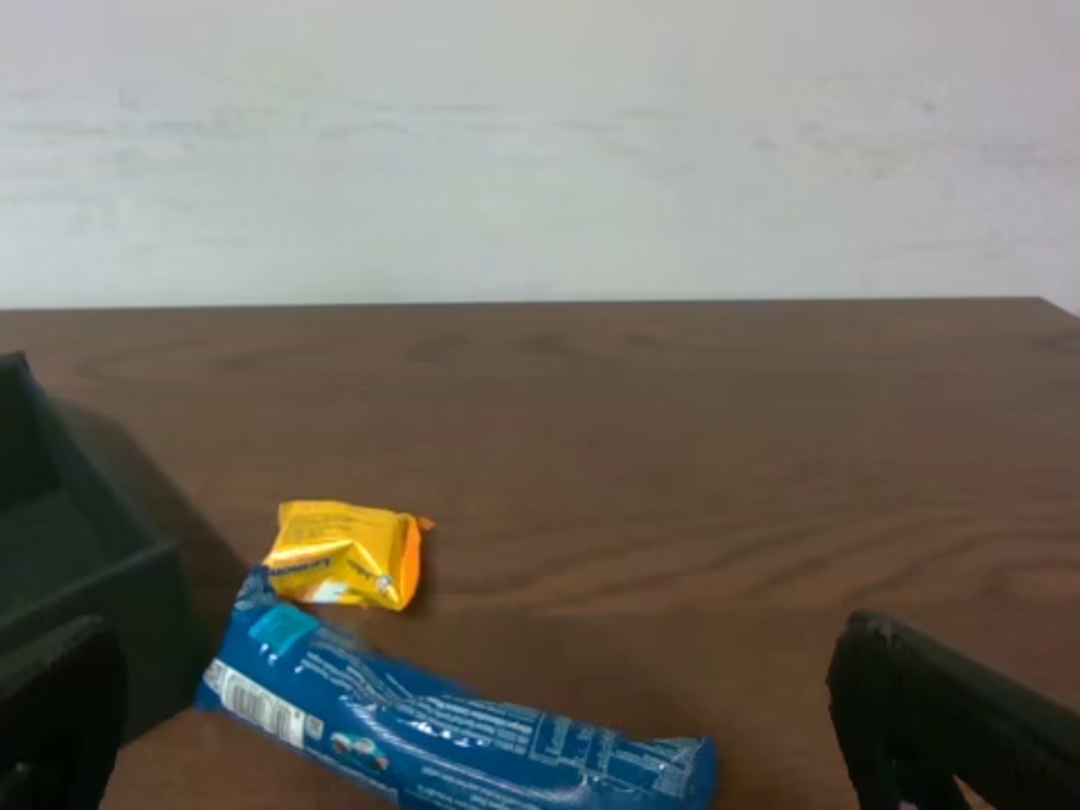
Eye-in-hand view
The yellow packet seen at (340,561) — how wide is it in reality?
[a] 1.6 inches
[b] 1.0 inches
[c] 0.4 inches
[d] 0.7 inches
a
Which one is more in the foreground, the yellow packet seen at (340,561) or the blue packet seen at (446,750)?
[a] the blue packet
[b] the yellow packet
a
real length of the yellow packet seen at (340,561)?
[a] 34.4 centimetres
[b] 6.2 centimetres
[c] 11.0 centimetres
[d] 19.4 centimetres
b
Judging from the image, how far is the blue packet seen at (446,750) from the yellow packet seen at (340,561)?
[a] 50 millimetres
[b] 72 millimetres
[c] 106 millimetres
c
